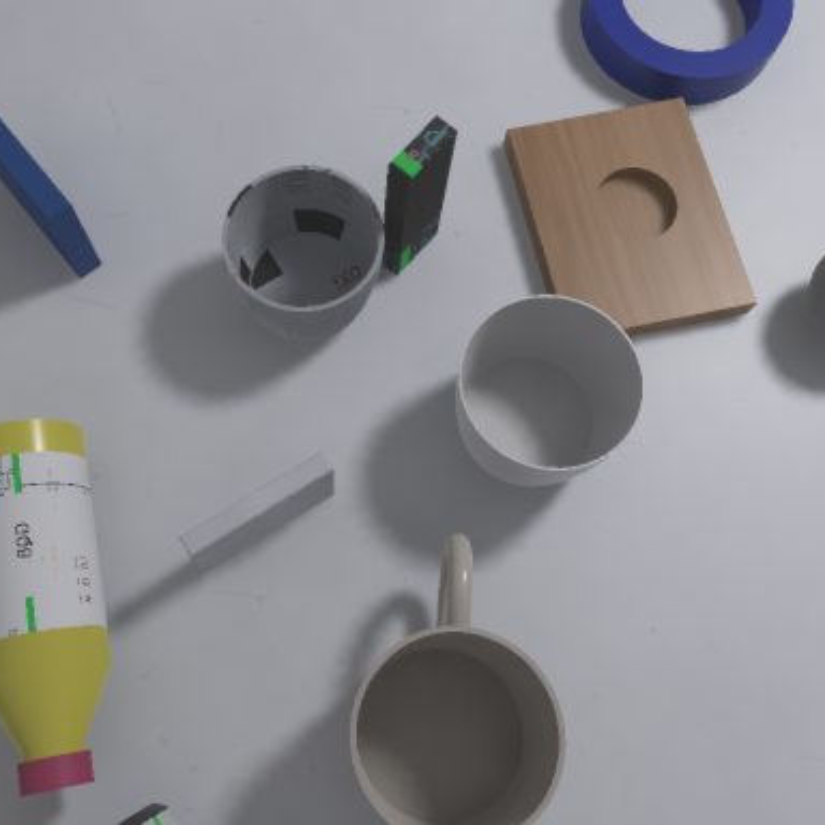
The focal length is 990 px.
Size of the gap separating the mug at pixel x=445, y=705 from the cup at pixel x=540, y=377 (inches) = 1.4
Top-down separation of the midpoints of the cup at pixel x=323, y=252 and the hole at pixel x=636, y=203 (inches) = 6.8
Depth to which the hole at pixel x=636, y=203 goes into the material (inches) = 0.4
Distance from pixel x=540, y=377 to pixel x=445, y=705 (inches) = 6.5
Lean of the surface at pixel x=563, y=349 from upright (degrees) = 10
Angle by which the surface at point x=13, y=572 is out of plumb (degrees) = 87
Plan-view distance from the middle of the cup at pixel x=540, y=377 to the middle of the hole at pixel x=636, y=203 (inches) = 5.0
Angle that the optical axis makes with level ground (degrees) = 72
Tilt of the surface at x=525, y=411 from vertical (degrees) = 90
